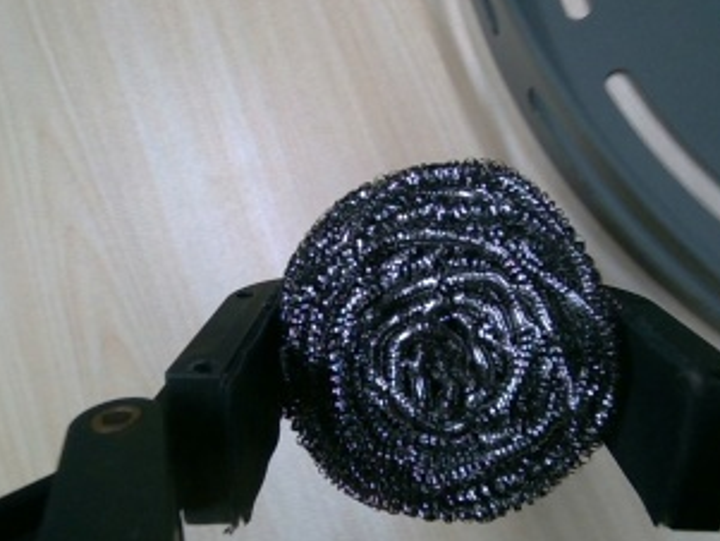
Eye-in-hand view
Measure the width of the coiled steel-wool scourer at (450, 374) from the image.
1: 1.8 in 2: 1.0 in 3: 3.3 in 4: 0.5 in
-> 1
